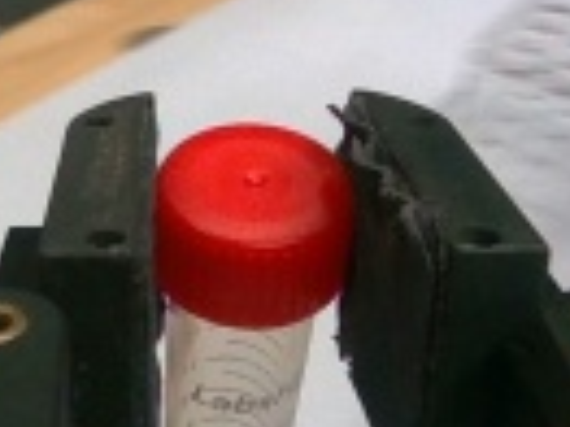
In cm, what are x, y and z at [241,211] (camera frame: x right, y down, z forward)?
(-0.5, 0.0, 9.5)

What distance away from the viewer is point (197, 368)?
10.1cm

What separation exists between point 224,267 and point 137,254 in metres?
0.018

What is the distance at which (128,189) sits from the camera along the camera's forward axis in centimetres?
8.4

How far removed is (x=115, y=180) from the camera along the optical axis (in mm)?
85

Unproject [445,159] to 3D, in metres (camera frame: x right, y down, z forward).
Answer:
(0.015, -0.005, 0.092)

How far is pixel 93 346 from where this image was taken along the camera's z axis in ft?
0.251

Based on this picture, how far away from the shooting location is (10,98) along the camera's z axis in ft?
1.710

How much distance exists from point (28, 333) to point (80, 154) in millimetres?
26

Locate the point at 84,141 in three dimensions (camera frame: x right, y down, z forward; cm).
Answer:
(-2.0, -0.7, 9.2)

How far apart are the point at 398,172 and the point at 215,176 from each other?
2.0 centimetres

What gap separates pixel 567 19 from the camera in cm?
45.7

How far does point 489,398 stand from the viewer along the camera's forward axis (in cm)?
8.2

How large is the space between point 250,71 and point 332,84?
0.153ft

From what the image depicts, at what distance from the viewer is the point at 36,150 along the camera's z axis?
1.495 feet

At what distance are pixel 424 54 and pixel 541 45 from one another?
13.0 centimetres

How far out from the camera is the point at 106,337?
0.077 meters
